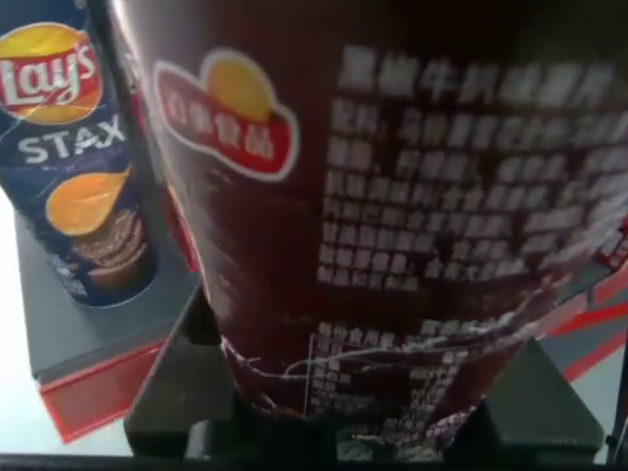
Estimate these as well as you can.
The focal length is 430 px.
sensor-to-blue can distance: 19.7 cm
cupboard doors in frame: no
